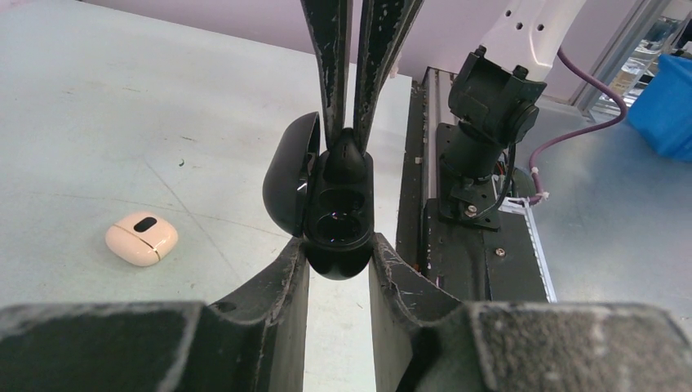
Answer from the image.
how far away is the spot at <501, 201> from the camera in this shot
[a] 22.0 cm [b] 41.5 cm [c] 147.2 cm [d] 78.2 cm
b
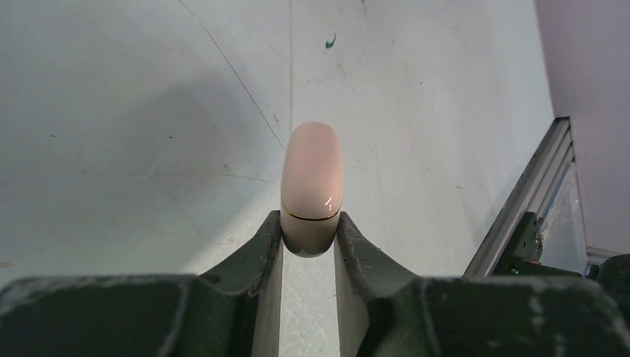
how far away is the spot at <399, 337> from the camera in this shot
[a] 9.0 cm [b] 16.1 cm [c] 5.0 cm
c
